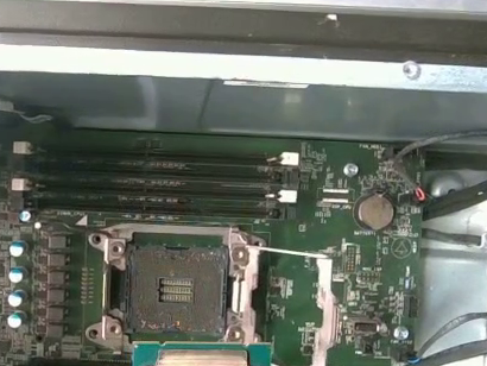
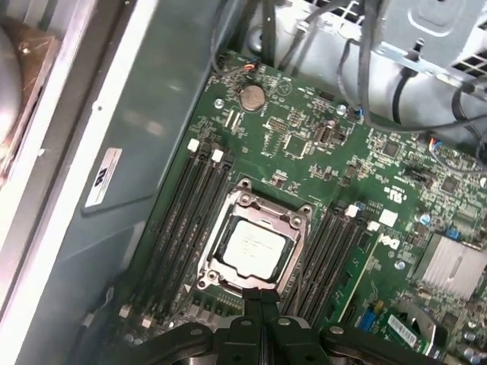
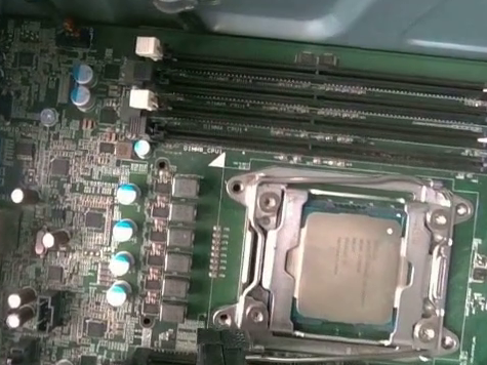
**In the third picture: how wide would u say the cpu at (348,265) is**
0.046 m

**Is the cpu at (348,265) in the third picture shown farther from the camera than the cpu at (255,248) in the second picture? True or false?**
False

